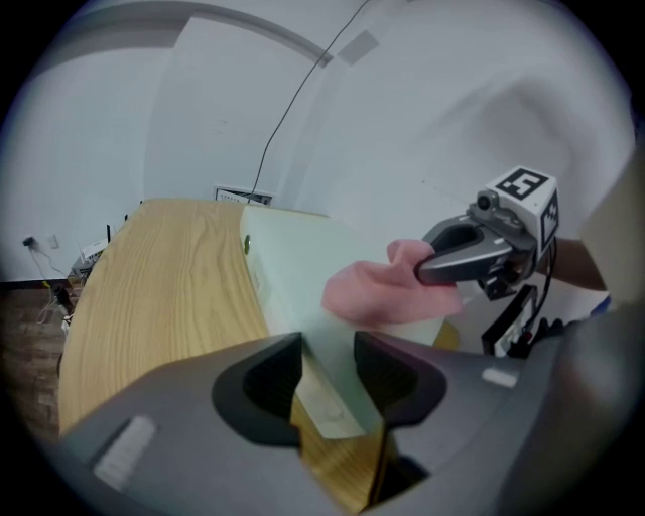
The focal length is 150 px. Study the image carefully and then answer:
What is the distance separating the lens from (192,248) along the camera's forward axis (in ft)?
0.66

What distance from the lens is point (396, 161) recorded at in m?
0.39

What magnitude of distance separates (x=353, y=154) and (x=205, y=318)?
0.64m

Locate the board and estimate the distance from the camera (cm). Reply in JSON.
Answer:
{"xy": [301, 261], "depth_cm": 15.1}

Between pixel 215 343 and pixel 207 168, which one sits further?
pixel 207 168

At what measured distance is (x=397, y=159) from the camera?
38.5 centimetres

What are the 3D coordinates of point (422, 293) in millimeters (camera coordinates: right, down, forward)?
(101, 38, 139)

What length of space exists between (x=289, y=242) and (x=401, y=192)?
0.38 meters

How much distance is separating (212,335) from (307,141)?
84.4 cm

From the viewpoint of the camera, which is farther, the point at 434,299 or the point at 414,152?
the point at 414,152

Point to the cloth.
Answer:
[367, 296]

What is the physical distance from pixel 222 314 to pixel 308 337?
0.11 metres

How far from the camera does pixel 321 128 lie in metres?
0.63

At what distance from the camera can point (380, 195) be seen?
1.447 feet

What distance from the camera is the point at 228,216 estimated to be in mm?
325

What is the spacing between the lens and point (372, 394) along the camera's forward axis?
0.07 metres

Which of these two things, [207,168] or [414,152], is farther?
[207,168]

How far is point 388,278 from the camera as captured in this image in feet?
0.44

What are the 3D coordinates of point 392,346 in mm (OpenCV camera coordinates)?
(34, 45, 66)
